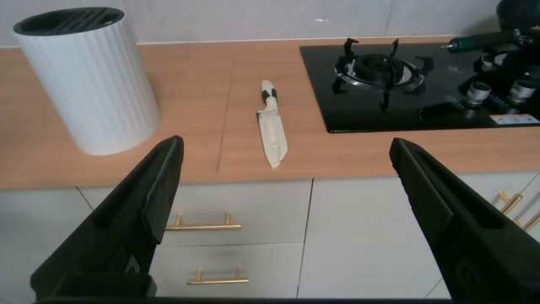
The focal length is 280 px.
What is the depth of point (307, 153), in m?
0.456
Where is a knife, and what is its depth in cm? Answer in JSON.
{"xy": [271, 135], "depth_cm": 46.8}
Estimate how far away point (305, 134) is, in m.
0.486
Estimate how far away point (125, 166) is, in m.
0.436
